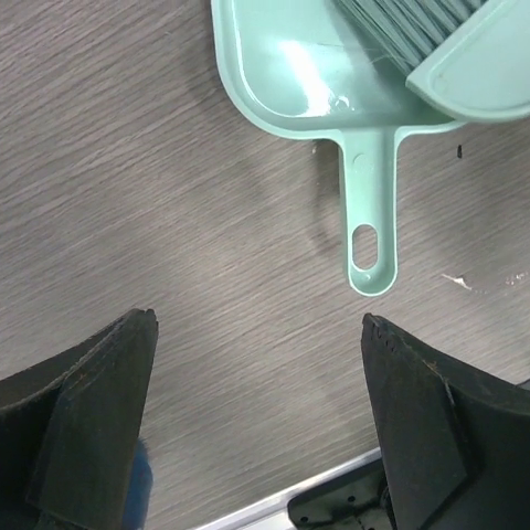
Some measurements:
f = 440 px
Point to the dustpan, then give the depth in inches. (301, 66), 8.7 inches
